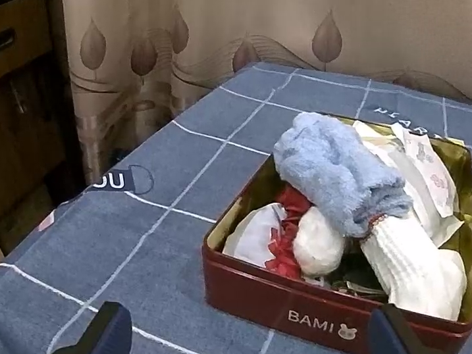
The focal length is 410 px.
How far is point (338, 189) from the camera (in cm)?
25.2
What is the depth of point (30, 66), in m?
0.737
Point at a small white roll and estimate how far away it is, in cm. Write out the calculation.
Pixel: (318, 243)
Edge pixels: (298, 228), (336, 269)
Size in pixels = sqrt((336 - 298)^2 + (269 - 228)^2) = 56 px
Real size: about 3.7 cm
Depth = focal length * real size / size in pixels = 410 * 3.7 / 56 = 27.1 cm
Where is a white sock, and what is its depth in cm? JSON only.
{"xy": [413, 269], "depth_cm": 22.9}
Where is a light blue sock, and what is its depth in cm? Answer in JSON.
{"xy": [334, 177], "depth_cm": 26.0}
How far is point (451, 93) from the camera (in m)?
0.576
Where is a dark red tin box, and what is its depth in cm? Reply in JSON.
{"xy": [308, 322], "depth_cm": 23.4}
